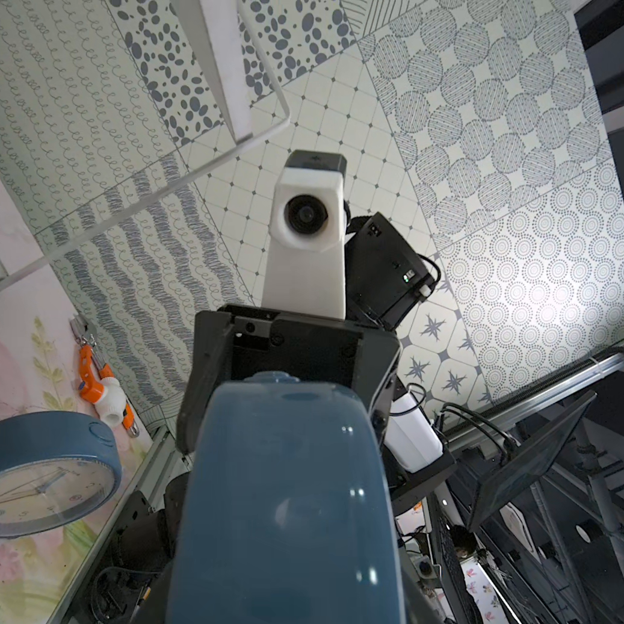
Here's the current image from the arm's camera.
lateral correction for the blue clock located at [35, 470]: left
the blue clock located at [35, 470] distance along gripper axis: 17 cm
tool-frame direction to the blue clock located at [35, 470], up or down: down
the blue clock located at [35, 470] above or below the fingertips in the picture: above
